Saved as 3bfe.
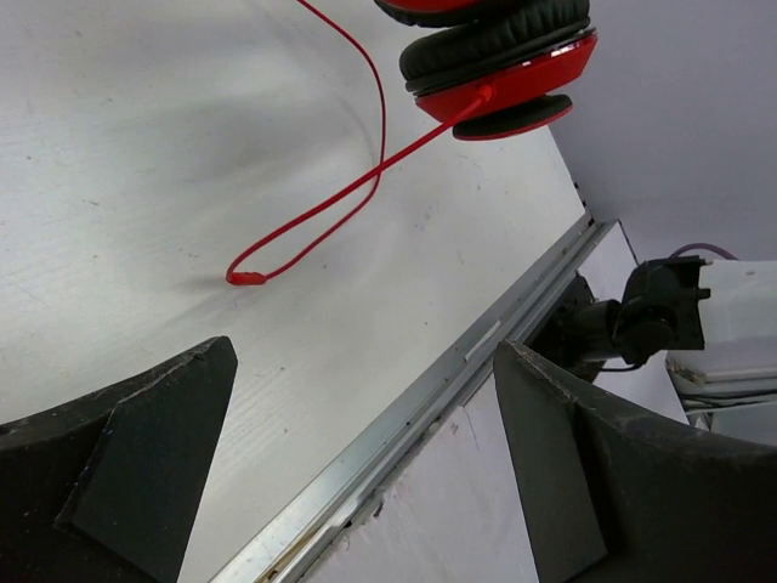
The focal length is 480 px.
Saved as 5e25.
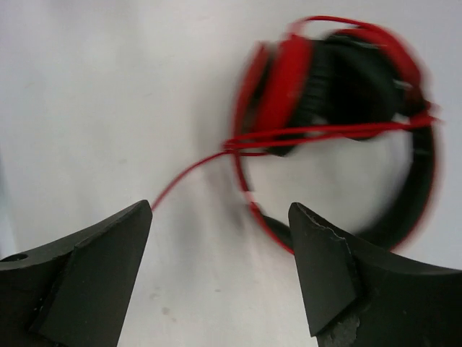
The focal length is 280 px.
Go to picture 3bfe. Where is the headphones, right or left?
Right.

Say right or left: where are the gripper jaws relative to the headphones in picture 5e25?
Left.

